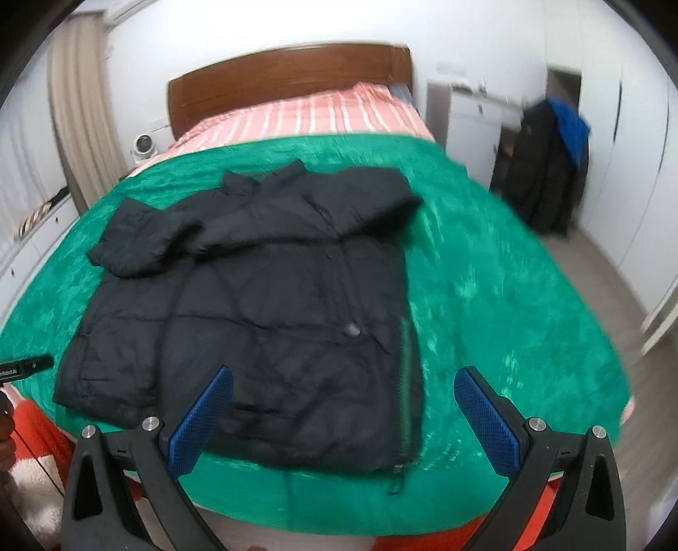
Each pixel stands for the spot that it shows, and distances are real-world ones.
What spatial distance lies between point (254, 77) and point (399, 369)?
6.917 feet

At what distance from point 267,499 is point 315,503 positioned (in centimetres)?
4.4

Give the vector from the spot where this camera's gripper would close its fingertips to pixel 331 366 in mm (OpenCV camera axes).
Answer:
(-12, 29, 87)

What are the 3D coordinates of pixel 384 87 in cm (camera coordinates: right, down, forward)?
(28.8, -142.7, 142.1)

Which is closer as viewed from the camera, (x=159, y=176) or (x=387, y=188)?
(x=387, y=188)

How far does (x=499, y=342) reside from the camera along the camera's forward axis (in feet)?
0.879

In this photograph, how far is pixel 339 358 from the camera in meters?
0.220

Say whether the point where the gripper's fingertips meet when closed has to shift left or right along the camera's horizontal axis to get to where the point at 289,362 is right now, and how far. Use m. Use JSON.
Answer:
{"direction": "left", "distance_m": 0.049}

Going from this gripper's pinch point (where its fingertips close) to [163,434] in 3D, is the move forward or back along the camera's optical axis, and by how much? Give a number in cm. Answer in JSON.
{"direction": "back", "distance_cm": 7.4}

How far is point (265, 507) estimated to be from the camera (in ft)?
0.541

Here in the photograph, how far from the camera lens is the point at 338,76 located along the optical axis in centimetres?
139.4

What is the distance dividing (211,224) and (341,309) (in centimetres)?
25.1

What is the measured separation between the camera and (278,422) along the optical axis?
0.189 m

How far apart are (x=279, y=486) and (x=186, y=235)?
0.348 m

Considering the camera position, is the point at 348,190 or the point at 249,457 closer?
the point at 249,457

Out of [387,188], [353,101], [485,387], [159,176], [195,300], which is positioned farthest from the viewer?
[353,101]

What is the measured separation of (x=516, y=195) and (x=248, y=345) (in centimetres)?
176.6

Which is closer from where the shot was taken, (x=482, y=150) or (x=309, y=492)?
(x=309, y=492)

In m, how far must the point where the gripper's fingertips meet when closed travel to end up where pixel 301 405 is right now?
0.095

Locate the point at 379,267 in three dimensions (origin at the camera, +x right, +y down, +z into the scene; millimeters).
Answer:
(41, -27, 303)

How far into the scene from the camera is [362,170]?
1.440 feet

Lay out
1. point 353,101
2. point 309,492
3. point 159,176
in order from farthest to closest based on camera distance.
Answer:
point 353,101
point 159,176
point 309,492

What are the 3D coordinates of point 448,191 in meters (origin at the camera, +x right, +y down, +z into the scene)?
(0.230, -0.218, 0.515)

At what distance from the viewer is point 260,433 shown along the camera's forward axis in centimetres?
18.5

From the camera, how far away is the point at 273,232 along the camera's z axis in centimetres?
32.9

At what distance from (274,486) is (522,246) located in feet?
1.637

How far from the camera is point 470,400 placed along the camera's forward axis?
3.56 inches
